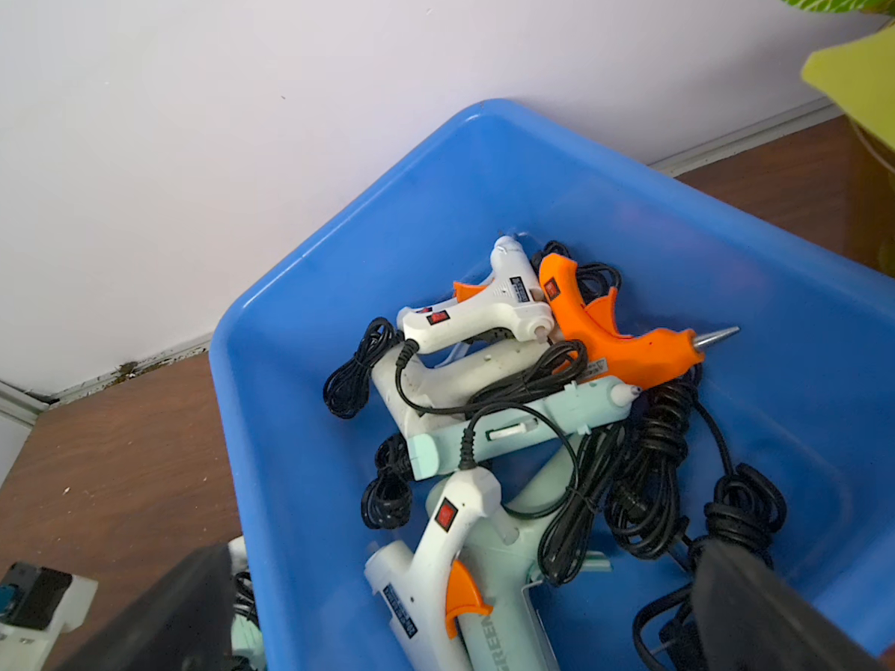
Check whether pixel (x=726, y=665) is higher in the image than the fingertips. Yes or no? No
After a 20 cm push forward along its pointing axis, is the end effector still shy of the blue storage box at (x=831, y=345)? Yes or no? No
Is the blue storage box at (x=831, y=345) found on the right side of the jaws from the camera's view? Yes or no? Yes
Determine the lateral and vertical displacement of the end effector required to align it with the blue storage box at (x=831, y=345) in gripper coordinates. Right: 17.6 cm / down: 3.6 cm
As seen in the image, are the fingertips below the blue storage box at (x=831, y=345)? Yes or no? Yes
